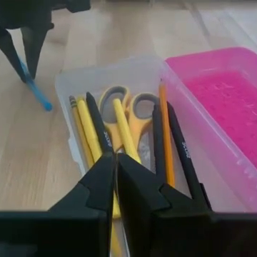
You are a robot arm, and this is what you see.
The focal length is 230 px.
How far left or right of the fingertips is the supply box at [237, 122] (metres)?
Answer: It's 0.154m to the right.
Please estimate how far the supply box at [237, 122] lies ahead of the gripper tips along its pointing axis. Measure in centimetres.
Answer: Looks like 15.6cm.
